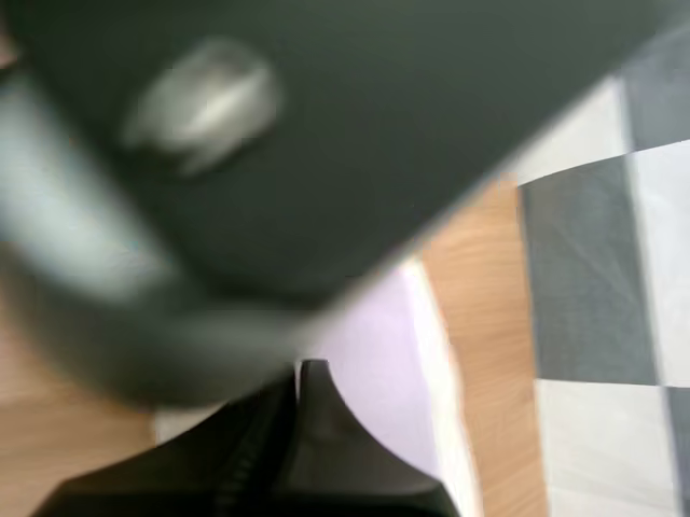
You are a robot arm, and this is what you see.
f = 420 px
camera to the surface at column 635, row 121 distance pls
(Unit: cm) 27.6
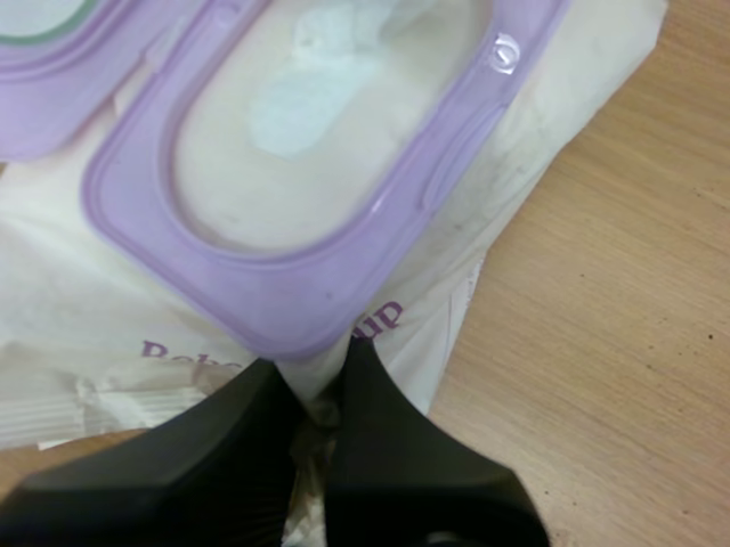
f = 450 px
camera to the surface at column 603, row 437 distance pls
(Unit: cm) 12.3
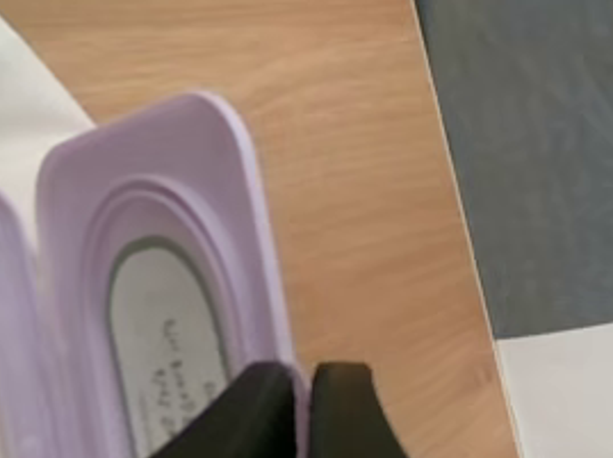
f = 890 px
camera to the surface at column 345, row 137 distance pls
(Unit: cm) 30.7
